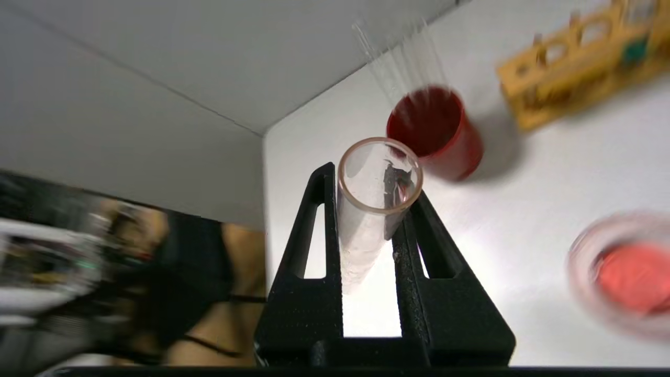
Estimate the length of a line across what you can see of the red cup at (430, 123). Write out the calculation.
True span ~ 11.0 cm
Edges: (402, 99), (478, 163)
Apparent span = sqrt((478 - 402)**2 + (163 - 99)**2) = 99 px
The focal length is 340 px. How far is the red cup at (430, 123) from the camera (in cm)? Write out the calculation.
Depth = focal length * true span / apparent span = 340 * 11.0 / 99 = 37.8 cm
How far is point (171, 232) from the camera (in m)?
1.134
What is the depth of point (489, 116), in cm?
39.2
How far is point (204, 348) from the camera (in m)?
1.626
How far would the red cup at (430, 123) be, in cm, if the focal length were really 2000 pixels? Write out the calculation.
Depth = focal length * true span / apparent span = 2000 * 11.0 / 99 = 222.2 cm
